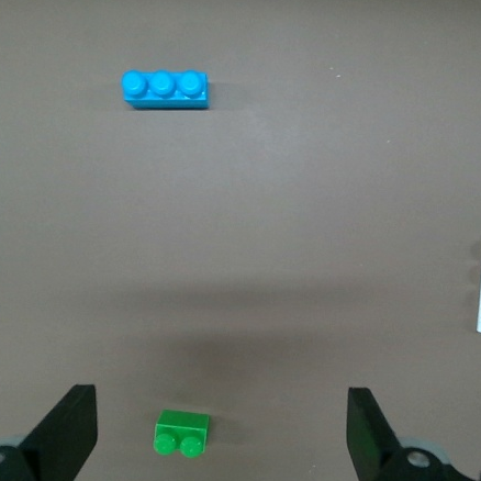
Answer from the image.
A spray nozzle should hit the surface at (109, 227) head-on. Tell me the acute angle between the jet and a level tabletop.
90 deg
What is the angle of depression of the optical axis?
84 deg
